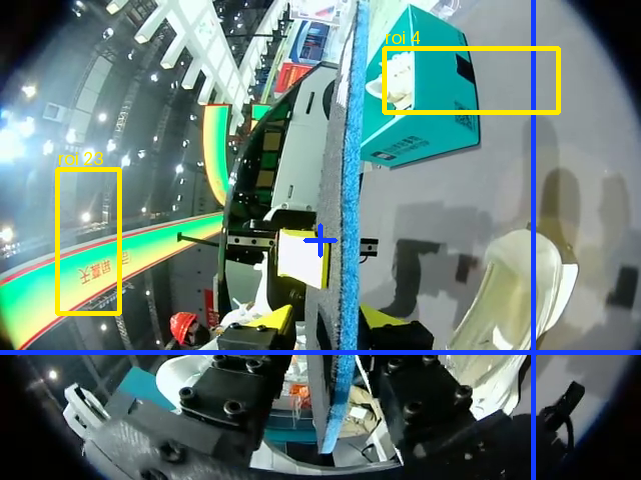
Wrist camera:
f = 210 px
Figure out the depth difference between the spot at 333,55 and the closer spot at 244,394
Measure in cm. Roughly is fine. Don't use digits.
four hundred eighty-three centimetres
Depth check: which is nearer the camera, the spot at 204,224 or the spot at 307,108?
the spot at 307,108
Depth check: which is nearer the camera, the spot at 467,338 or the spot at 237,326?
the spot at 237,326
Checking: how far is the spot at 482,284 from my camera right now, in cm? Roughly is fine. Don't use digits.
sixteen centimetres
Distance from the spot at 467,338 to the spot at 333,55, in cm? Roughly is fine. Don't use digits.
seven hundred twenty-three centimetres
